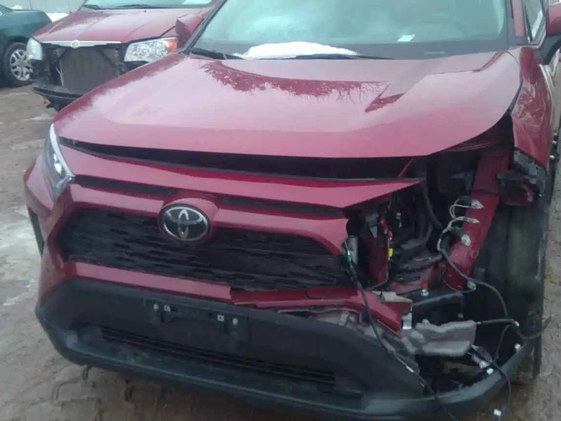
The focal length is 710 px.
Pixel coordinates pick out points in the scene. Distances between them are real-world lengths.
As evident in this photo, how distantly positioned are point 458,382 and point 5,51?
8746 millimetres

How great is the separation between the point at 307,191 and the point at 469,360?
815 mm

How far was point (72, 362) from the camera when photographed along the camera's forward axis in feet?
8.84

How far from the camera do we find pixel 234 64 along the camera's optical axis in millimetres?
3136

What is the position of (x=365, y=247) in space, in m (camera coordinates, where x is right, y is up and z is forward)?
(0.27, -0.12, 2.28)

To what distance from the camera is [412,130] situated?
2253mm

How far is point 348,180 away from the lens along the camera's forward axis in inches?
87.5

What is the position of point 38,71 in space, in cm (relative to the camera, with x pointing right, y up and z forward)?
(-230, 132, 678)

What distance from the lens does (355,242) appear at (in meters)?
2.23

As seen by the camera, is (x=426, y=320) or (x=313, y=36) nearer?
(x=426, y=320)

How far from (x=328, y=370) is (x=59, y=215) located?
1.08 m

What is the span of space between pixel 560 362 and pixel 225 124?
188 cm

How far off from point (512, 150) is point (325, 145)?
0.68 m

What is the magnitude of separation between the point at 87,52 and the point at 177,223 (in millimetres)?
4553

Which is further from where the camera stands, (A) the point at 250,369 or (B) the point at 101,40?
(B) the point at 101,40

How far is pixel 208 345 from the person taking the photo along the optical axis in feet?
7.88

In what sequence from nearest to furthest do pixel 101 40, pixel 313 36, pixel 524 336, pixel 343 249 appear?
pixel 343 249 → pixel 524 336 → pixel 313 36 → pixel 101 40

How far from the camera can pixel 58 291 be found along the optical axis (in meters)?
2.58

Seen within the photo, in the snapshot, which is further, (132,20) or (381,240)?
(132,20)

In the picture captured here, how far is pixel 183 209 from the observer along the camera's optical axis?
225 cm

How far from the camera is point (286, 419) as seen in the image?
294cm

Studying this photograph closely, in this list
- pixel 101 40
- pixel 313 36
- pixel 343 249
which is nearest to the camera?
pixel 343 249

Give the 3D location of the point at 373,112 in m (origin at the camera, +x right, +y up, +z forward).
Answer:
(0.31, 0.33, 2.37)
